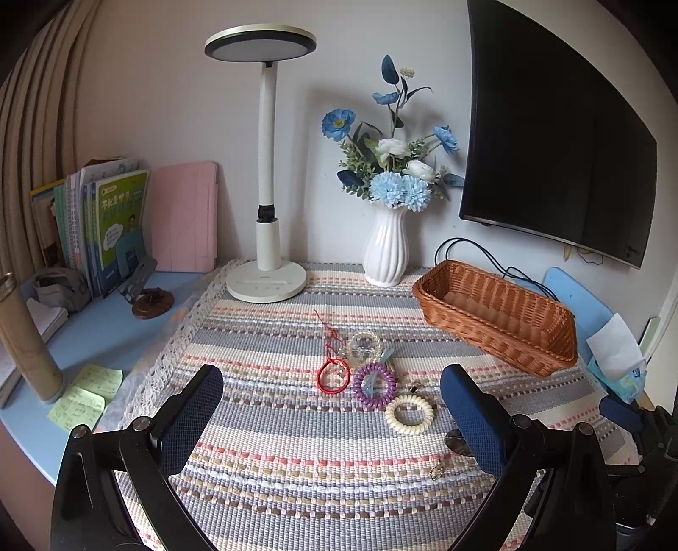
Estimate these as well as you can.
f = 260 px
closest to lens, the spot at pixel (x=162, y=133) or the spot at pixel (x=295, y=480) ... The spot at pixel (x=295, y=480)
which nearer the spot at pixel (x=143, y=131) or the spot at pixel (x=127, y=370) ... The spot at pixel (x=127, y=370)
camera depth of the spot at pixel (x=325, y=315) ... 16.9 inches
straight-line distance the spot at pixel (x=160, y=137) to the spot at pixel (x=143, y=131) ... 2.7 inches
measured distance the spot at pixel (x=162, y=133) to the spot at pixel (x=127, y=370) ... 21.0 inches
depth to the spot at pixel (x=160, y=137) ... 17.7 inches
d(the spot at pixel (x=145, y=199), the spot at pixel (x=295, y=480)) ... 26.8 inches
